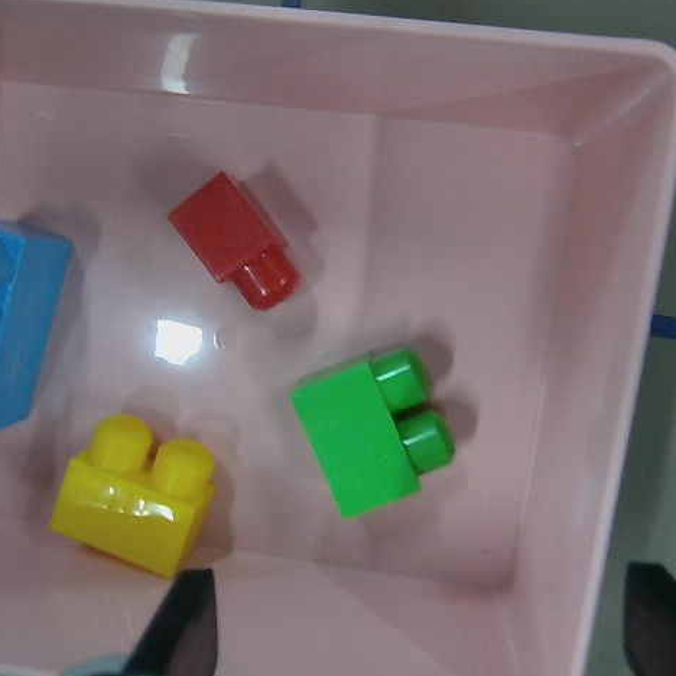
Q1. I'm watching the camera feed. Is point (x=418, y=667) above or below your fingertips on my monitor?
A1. below

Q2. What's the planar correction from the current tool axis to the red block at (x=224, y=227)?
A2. left by 2.9 inches; up by 3.6 inches

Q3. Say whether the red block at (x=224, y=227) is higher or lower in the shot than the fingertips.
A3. higher

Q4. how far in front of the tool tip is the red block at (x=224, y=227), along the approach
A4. 5.6 inches

